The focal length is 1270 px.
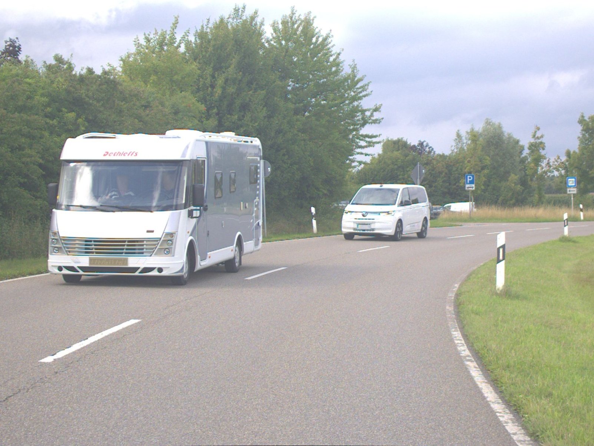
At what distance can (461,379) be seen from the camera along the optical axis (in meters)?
11.0

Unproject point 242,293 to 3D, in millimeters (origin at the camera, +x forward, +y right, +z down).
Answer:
(19391, -836, 1070)

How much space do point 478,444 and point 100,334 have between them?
20.9ft

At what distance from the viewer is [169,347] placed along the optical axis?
1281cm

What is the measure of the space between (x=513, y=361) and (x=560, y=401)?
2.10m

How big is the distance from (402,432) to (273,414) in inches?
39.7

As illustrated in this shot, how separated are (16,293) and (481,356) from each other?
8.60m

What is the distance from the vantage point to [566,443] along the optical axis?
7831mm

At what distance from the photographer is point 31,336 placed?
43.5 feet

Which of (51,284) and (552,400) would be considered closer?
(552,400)

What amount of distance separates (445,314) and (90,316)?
467 centimetres

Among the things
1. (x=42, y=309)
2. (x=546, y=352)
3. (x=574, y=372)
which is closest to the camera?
(x=574, y=372)

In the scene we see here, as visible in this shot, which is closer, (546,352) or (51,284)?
(546,352)

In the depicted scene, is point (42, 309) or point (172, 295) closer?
point (42, 309)

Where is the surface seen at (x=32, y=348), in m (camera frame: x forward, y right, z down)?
(12.43, -2.59, 1.22)

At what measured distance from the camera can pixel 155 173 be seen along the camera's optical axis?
974 inches

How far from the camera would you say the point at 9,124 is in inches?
1198

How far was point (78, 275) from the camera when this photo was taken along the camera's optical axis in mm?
22827

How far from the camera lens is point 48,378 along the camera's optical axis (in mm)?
10322

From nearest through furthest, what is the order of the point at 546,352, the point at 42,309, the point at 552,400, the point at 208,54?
the point at 552,400, the point at 546,352, the point at 42,309, the point at 208,54

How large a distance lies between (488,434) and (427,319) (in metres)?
7.75

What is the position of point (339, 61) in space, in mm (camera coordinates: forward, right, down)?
(56793, 1894, -7153)

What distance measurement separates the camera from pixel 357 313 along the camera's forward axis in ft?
54.7
